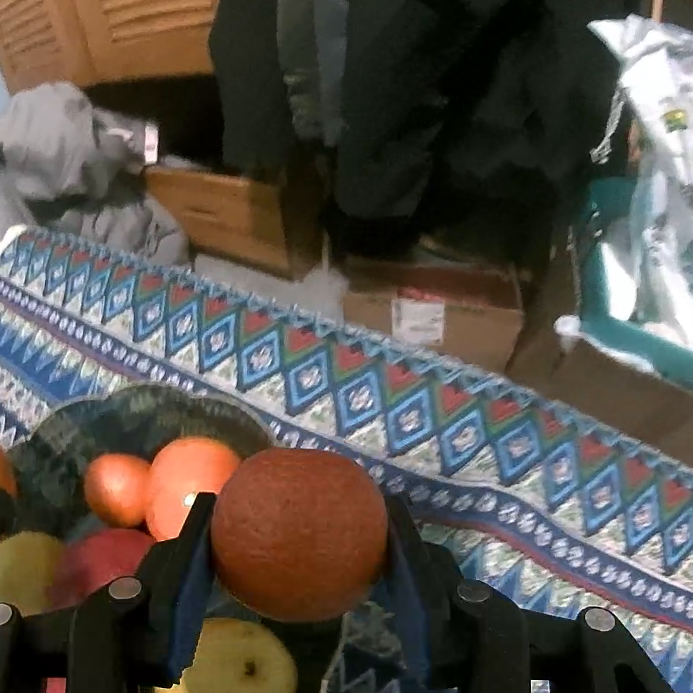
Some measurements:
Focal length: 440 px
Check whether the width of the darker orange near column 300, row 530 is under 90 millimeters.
Yes.
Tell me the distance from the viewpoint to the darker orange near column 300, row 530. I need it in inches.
4 inches from the camera.
